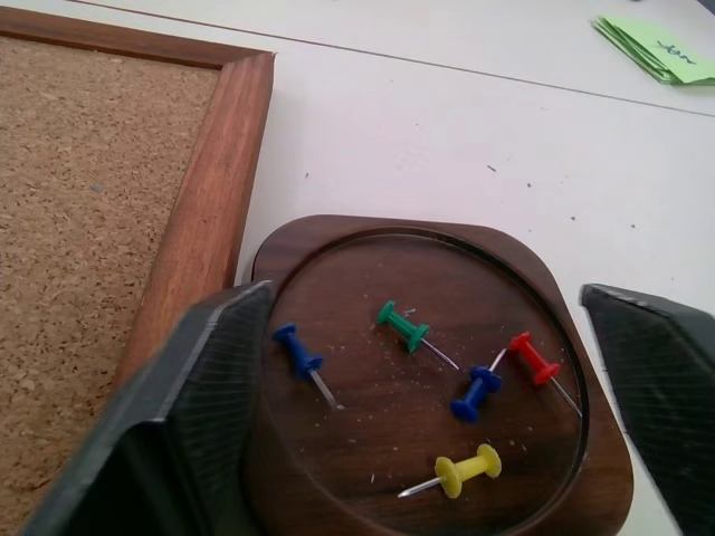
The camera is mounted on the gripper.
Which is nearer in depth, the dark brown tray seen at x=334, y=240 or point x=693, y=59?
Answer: the dark brown tray seen at x=334, y=240
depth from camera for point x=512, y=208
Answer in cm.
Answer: 17.8cm
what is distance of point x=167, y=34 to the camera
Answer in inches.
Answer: 7.7in
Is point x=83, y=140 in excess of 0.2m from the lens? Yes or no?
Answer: no
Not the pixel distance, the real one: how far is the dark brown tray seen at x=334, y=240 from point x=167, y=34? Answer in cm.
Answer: 14.3cm
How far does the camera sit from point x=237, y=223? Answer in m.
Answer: 0.126m
